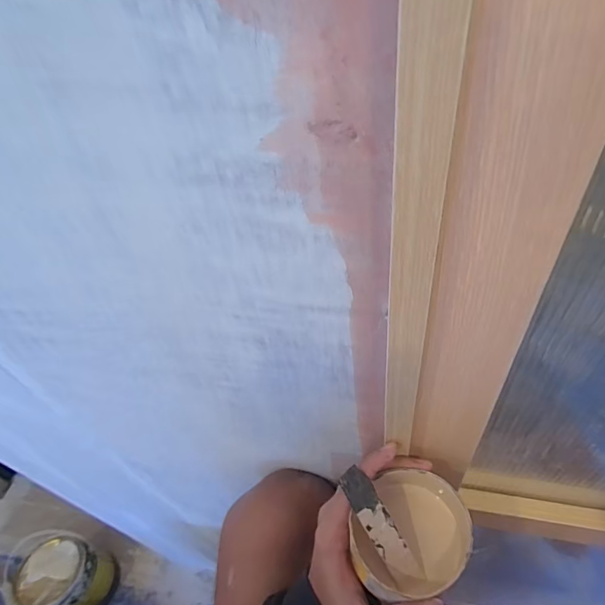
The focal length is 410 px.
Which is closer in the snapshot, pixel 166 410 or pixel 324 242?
pixel 324 242

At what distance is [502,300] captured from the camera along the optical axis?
7.70 inches

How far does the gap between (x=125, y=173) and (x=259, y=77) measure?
0.09m

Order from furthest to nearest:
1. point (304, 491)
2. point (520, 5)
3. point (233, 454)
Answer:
point (233, 454), point (304, 491), point (520, 5)

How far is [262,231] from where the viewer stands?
217mm

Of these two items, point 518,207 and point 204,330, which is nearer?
point 518,207

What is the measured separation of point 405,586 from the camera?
280 mm

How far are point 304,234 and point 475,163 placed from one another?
0.293 feet

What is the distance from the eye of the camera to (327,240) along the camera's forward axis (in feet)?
0.69

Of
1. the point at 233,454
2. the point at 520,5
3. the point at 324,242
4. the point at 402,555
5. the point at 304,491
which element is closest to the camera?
the point at 520,5

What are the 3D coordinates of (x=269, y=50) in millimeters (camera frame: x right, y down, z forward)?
(-11, -90, 153)

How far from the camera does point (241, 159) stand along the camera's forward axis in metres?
0.19

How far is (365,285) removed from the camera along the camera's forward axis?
0.736 ft

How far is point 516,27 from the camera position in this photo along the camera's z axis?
0.12 metres

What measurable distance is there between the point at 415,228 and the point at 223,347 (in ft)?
0.60

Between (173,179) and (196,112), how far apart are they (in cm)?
4.0

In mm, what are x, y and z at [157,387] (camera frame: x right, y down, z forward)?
(-126, 77, 384)

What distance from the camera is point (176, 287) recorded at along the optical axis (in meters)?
0.27

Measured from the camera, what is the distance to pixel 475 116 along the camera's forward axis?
0.14 m

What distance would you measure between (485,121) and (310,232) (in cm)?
9.6

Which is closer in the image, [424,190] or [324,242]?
[424,190]

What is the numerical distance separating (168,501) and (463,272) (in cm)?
62.8

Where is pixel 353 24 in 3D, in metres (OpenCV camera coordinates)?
(0.018, -0.092, 0.139)
